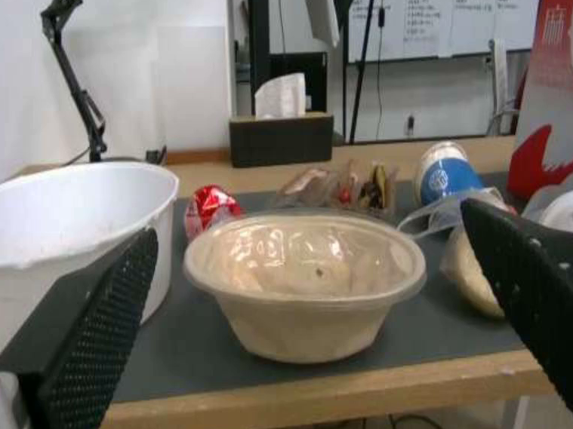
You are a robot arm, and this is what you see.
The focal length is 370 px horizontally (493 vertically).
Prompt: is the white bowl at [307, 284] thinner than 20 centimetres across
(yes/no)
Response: Yes

